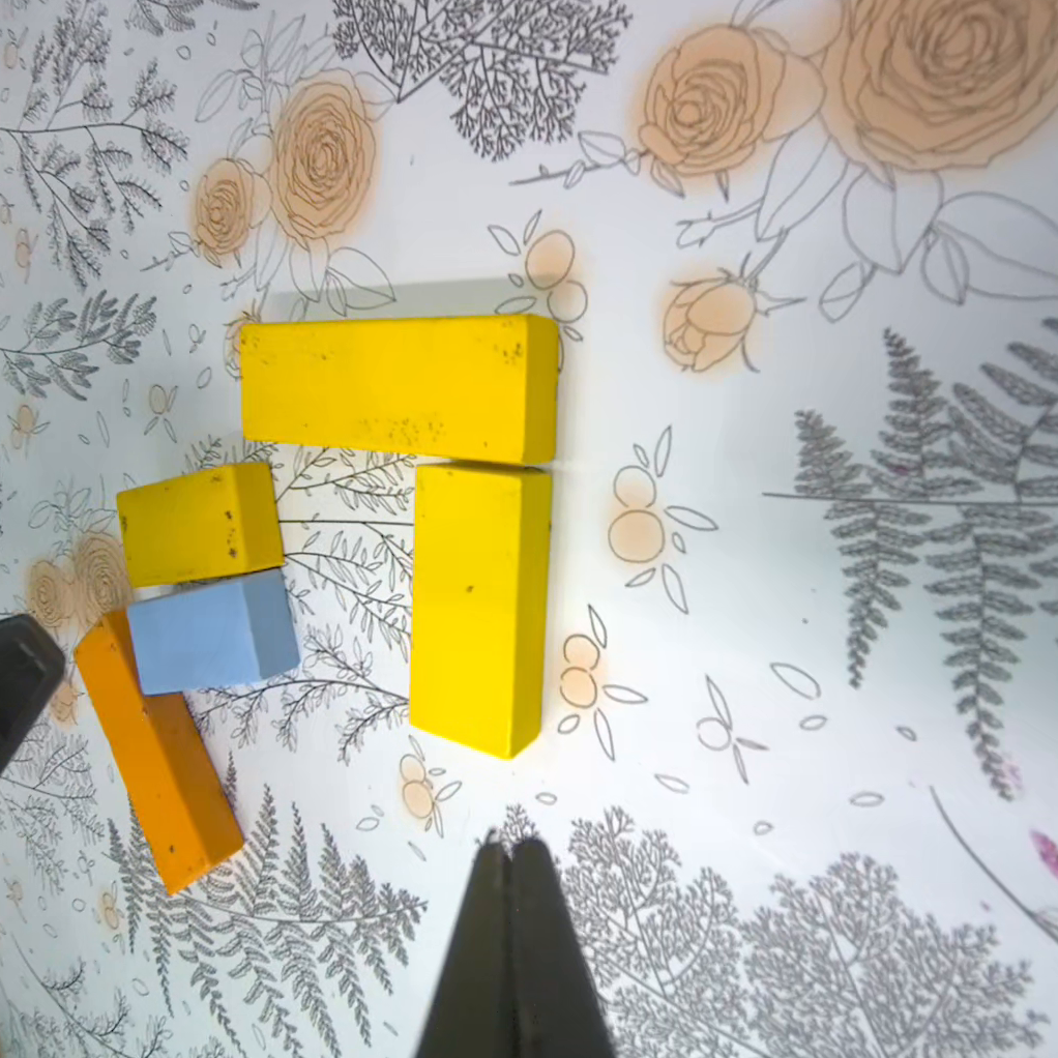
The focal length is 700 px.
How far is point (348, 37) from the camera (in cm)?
18.4
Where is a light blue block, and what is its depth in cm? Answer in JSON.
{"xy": [212, 635], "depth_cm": 20.8}
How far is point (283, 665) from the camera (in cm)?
20.7
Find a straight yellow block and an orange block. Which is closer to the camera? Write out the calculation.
Straight yellow block: pixel (481, 509), depth ≈ 15.6 cm
Orange block: pixel (171, 776), depth ≈ 22.5 cm
Comparison: 15.6 < 22.5
Answer: straight yellow block
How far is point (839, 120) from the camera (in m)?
0.127
